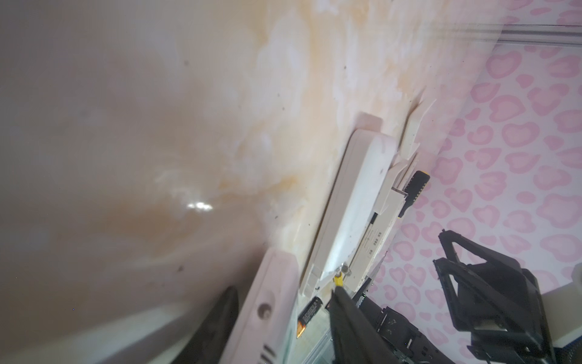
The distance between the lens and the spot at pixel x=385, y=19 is 9.8 centimeters.
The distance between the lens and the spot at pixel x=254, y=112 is 6.4 centimeters.
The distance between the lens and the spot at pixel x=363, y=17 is 8.5 centimeters.
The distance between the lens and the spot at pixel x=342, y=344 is 8.0 centimeters.
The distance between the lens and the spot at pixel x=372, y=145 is 11.6 centimeters.
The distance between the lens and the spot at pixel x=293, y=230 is 11.8 centimeters.
